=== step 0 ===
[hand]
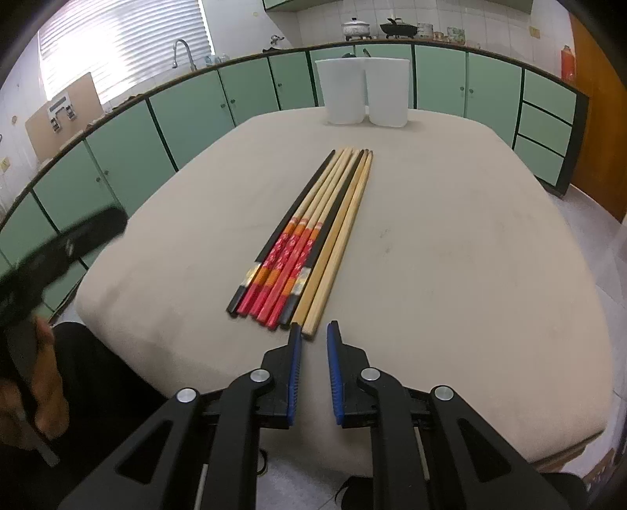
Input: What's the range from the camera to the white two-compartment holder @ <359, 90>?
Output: about 309 mm
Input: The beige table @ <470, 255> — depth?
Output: about 147 mm
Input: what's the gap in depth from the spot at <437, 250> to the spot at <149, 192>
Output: about 1037 mm
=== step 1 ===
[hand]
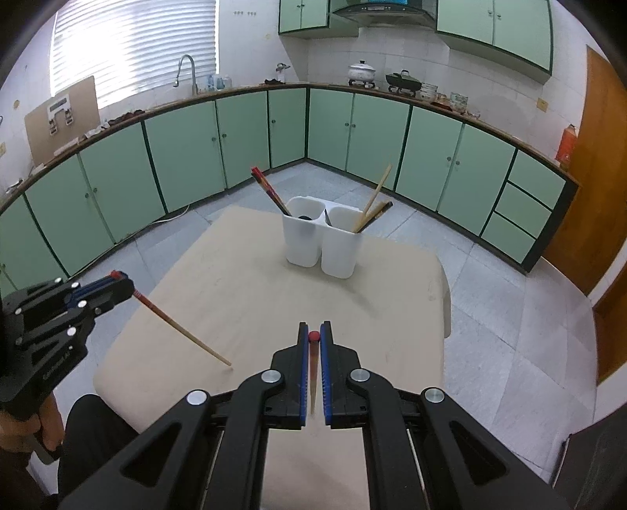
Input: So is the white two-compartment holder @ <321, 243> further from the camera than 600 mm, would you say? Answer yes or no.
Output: no
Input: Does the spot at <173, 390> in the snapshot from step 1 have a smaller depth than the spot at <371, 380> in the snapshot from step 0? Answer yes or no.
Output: no
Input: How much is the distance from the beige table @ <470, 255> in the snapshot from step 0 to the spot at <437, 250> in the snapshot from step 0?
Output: about 26 mm
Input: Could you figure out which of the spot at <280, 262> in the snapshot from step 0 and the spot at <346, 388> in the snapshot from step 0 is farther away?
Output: the spot at <280, 262> in the snapshot from step 0
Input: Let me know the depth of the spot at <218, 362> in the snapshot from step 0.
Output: about 126 mm
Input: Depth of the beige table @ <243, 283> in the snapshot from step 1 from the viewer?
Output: about 456 mm
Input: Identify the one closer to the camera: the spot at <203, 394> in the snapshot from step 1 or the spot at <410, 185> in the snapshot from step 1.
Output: the spot at <203, 394> in the snapshot from step 1
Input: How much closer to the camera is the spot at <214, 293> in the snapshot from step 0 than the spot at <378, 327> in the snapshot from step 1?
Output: 238 mm
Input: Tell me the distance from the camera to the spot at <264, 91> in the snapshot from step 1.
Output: about 1406 mm
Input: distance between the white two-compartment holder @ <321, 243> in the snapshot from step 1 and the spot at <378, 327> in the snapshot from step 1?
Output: about 180 mm
